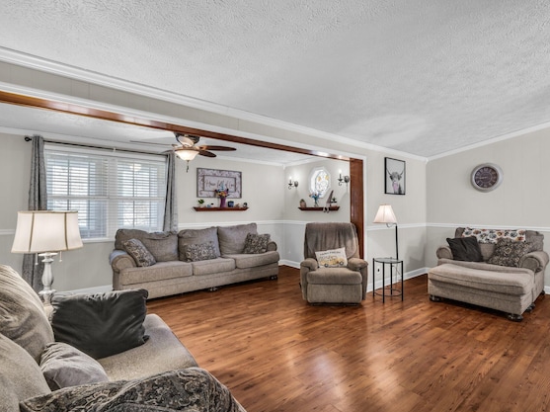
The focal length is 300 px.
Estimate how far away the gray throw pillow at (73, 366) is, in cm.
113.5
